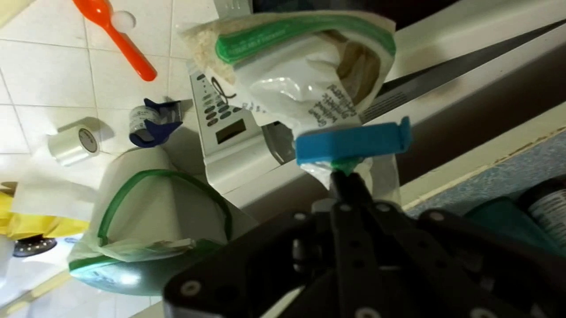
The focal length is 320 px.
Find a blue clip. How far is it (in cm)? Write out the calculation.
Position in the image: (349, 142)
Endpoints: (296, 154), (410, 133)
Apparent size = sqrt((410 - 296)^2 + (154 - 133)^2) = 116 px
Physical size ≈ 5.4 cm
Depth = focal length * physical size / apparent size = 320 * 5.4 / 116 = 14.9 cm
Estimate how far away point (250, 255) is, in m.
0.098
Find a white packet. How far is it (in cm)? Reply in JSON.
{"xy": [283, 91], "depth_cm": 15.1}
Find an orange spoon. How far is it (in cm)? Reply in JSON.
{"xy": [126, 48], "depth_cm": 46.6}
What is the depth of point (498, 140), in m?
0.300
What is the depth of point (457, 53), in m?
0.322
